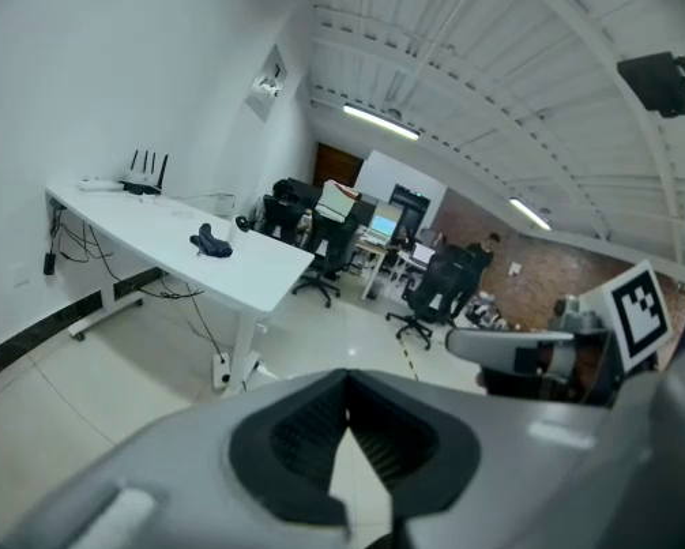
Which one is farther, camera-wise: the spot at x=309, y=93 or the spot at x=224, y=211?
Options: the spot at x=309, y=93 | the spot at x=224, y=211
the spot at x=309, y=93

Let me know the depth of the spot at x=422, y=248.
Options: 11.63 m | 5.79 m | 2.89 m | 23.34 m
2.89 m

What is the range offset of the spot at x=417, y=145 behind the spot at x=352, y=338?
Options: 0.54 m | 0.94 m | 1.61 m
1.61 m

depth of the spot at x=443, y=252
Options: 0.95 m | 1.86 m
1.86 m

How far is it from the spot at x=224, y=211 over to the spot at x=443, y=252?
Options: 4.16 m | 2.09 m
2.09 m

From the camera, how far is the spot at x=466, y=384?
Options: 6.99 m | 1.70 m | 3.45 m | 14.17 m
1.70 m

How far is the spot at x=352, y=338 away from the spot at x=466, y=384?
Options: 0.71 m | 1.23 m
1.23 m

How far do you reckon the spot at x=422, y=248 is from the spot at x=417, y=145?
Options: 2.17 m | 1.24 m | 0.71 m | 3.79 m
2.17 m

